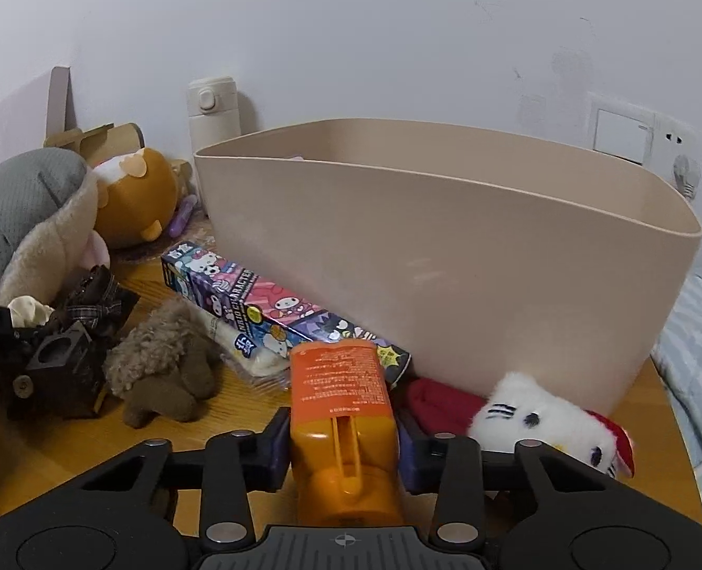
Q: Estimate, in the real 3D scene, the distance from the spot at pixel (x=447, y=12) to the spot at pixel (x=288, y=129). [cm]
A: 23.7
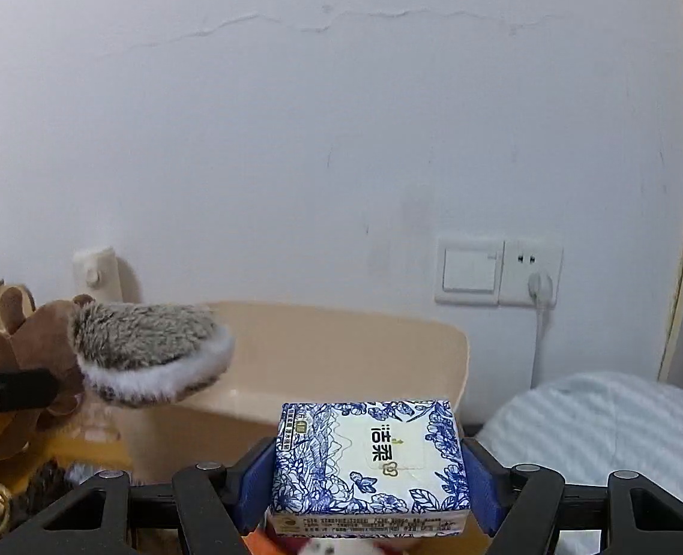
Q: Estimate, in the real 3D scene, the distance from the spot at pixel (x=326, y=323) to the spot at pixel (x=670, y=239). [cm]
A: 51.1
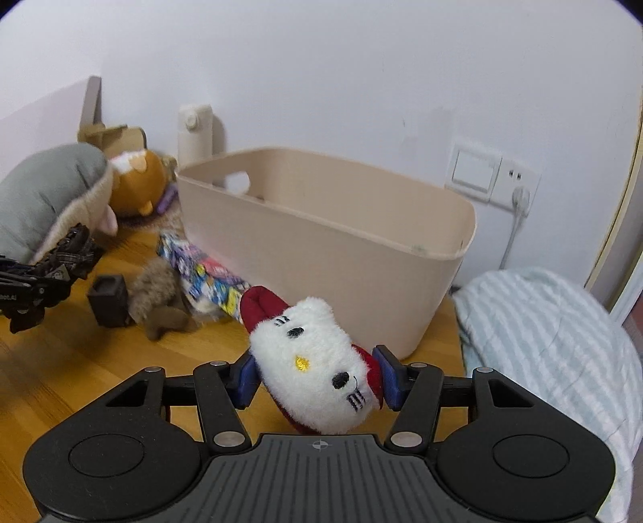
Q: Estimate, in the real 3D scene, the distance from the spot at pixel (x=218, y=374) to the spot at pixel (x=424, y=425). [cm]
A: 6.3
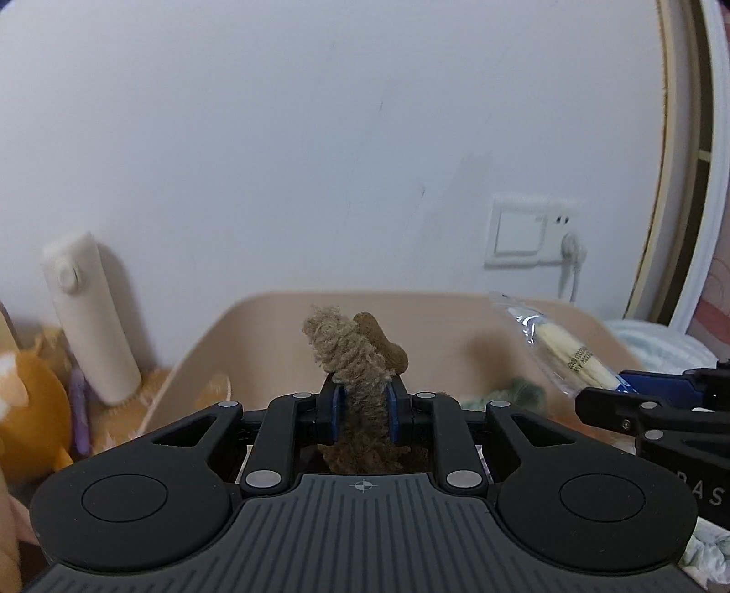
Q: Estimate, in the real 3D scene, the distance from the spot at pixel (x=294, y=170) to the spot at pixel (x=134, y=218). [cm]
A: 16.5
